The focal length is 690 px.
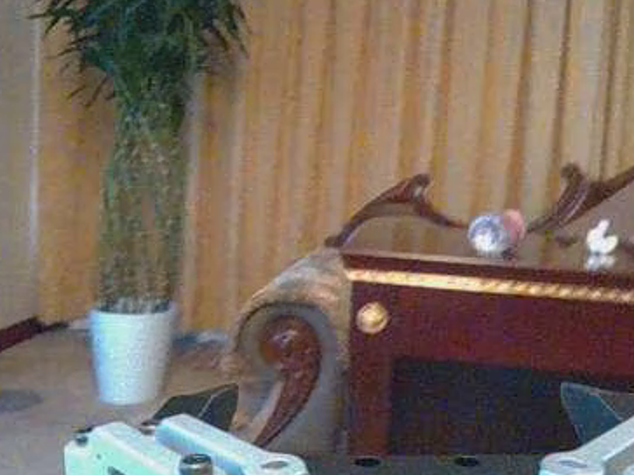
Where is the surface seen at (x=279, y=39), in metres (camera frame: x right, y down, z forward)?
(-0.165, -0.899, 3.117)

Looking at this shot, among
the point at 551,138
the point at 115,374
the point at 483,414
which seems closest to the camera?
the point at 483,414

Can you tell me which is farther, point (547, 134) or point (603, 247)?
point (547, 134)

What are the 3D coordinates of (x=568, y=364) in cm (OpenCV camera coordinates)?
(37.0, 18.7, 98.0)

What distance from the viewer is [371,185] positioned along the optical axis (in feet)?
10.22

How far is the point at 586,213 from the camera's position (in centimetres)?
247.7

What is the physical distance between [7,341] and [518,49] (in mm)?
2628

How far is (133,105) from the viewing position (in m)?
2.52

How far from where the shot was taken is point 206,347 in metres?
3.21

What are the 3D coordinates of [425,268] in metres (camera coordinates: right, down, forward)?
(0.160, 0.046, 0.995)

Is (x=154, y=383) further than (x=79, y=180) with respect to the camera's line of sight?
No

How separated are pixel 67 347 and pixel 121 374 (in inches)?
29.99

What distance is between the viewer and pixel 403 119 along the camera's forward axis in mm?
3067

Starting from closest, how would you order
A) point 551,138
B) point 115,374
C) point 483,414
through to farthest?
point 483,414, point 115,374, point 551,138

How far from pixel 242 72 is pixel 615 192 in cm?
170.2

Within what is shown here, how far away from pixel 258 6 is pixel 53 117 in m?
1.09

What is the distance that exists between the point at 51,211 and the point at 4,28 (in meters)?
0.84

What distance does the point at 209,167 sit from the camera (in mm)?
3215

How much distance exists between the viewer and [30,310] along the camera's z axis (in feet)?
11.07

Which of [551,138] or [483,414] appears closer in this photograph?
[483,414]

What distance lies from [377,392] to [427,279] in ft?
0.68

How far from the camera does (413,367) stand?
1.04m

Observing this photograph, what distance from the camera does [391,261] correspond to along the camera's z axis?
100.4cm
